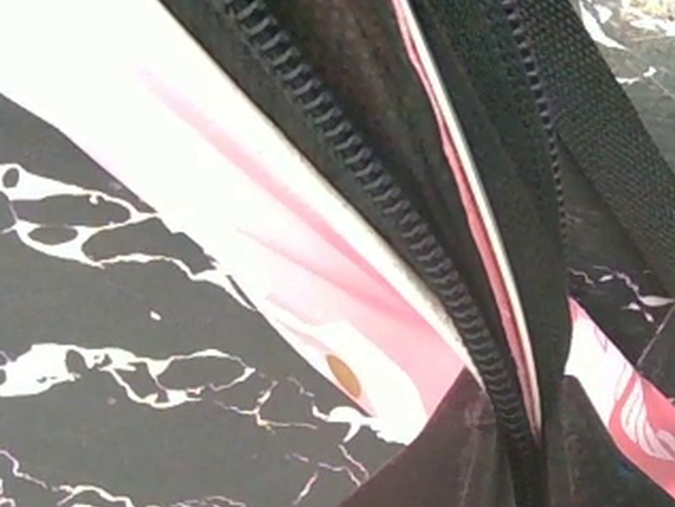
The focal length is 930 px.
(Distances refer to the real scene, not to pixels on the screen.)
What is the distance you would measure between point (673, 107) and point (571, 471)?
0.19 meters

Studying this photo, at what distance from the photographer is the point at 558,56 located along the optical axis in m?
0.25

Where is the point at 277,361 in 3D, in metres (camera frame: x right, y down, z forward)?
(-0.018, 0.035, 0.308)

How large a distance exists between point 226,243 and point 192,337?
4.5 centimetres

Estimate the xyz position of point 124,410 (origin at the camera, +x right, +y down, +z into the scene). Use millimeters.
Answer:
(-67, 51, 321)

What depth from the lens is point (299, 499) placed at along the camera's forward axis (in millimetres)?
328

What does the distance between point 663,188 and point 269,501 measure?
6.78 inches

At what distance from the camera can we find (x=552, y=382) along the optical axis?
0.13 metres

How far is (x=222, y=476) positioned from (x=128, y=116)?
13.1 cm

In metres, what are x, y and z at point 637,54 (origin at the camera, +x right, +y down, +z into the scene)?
(0.086, -0.058, 0.257)

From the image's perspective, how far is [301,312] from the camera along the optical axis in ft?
0.92

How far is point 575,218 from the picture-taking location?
27.5 centimetres

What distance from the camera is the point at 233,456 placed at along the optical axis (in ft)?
1.06

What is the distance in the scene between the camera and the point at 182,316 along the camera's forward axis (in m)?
0.31

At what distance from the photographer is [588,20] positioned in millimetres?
256

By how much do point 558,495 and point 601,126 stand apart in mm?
187

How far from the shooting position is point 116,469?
0.33 metres

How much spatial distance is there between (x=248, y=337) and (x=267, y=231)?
0.06 m
